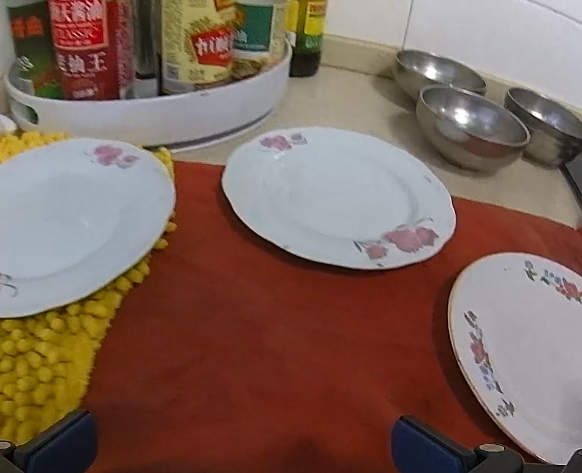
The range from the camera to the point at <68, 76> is 12.3 inches.
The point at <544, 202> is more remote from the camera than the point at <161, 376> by 7.5 inches.
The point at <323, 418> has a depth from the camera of 8.2 inches.
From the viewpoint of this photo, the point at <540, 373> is 9.4 inches away.
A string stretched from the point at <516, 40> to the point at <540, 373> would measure 18.3 inches.
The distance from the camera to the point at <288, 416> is 8.1 inches.
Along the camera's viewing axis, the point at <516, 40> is 20.2 inches out.
